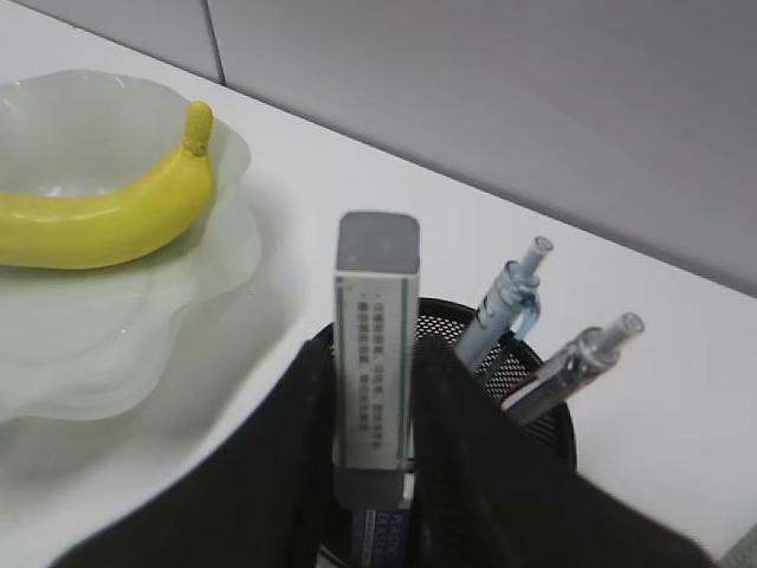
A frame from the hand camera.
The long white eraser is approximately 15 mm in width.
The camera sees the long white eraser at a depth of 106 mm.
